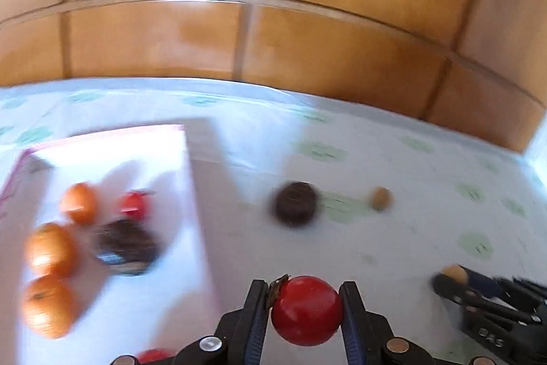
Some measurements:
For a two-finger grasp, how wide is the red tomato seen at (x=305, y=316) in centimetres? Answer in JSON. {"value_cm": 2.6}
